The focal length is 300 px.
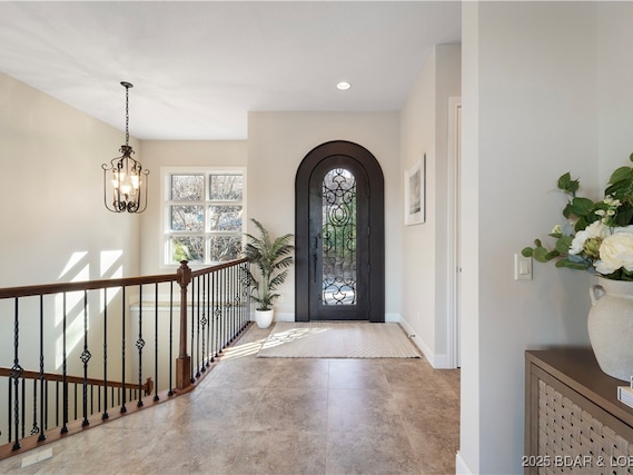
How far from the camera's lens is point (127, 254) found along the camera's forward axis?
200 inches

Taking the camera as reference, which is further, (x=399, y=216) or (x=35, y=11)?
(x=399, y=216)

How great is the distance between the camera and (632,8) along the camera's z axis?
3.63 ft

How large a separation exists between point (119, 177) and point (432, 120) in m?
3.38

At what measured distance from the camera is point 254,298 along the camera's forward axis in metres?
4.01

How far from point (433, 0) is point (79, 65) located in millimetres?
3242

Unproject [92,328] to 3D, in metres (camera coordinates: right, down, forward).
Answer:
(-3.09, 1.26, 4.27)

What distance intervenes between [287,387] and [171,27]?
2.99 metres

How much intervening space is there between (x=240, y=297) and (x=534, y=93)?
3.66 m

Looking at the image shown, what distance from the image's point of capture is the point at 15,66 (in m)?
3.01

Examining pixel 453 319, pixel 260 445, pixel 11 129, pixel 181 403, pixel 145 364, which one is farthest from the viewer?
pixel 145 364

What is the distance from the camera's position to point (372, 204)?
411cm

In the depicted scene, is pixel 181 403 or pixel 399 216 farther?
pixel 399 216

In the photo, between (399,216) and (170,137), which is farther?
(170,137)

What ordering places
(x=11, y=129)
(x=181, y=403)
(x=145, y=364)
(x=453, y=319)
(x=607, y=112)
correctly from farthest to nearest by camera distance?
(x=145, y=364)
(x=11, y=129)
(x=453, y=319)
(x=181, y=403)
(x=607, y=112)

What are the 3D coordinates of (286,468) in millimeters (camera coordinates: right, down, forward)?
(-151, 1176, 1541)

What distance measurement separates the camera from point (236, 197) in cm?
544

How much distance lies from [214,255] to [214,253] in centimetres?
4

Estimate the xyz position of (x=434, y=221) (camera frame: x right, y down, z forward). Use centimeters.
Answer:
(106, -14, 268)

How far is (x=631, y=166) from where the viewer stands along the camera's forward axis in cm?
111

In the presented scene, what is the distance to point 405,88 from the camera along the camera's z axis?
11.3ft

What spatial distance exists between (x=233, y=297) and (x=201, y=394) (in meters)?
1.53

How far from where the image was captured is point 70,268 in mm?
4000
